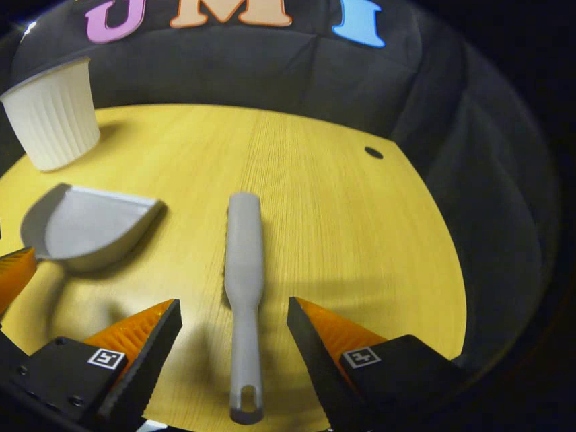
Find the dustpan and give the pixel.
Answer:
(93, 224)

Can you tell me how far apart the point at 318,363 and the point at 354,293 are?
14.4 centimetres

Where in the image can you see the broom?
(245, 261)

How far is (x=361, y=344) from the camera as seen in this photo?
86mm

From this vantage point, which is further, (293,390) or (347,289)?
(347,289)

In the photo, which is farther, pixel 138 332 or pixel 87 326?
pixel 87 326

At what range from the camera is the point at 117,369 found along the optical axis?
0.040 m

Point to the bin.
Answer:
(53, 116)

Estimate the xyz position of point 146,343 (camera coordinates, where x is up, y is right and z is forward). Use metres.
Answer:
(-0.064, -0.059, 0.067)

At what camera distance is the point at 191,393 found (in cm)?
11.0

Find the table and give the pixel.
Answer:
(342, 227)

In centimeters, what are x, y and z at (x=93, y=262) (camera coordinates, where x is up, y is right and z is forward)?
(-4.7, -17.7, 14.2)

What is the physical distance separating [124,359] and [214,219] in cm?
19.6

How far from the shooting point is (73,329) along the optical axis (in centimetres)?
10.3

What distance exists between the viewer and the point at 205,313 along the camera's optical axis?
16.4 centimetres

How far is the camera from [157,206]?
0.214 m

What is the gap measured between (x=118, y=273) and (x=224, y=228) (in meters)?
0.124

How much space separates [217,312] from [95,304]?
0.122 metres

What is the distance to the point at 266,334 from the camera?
0.548ft

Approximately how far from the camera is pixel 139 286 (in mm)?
160

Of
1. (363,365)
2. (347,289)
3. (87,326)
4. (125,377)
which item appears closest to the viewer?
(125,377)
